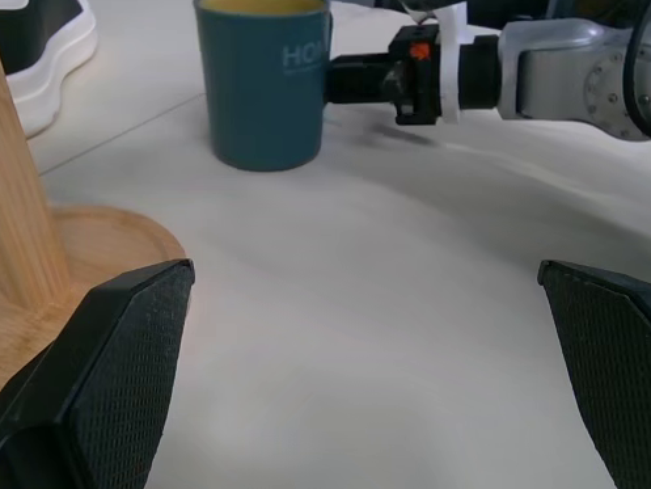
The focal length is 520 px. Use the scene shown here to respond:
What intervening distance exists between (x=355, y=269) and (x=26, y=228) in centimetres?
15.4

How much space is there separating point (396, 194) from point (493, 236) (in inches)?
2.64

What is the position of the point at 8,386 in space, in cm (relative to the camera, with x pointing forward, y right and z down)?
(6.3, -3.9, 1.8)

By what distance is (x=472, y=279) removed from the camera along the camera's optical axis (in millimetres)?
273

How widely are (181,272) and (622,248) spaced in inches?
11.29

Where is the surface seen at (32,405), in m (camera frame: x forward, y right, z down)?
(0.059, -0.034, 0.019)

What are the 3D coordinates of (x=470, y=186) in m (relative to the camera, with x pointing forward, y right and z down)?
(0.347, 0.097, -0.039)

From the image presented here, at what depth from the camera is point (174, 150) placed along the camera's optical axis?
0.372 m

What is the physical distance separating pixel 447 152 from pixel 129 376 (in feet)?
1.121

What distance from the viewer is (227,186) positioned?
336 millimetres

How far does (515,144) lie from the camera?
396 mm

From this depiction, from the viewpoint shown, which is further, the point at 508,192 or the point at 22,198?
the point at 508,192

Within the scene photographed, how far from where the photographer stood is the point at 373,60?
13.36 inches

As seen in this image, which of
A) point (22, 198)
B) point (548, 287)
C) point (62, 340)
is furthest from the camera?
point (22, 198)

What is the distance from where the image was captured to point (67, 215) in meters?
0.280

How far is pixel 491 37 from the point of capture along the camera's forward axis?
33.5 centimetres

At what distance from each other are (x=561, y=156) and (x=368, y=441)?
0.284 metres

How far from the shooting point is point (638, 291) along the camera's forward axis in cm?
7.7

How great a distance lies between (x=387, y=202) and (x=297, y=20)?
0.120 metres

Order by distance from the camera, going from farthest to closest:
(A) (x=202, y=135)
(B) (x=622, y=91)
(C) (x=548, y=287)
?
(A) (x=202, y=135)
(B) (x=622, y=91)
(C) (x=548, y=287)

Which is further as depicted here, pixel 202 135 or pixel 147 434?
pixel 202 135

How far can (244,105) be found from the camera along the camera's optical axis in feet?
1.019

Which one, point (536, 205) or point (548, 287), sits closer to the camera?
point (548, 287)
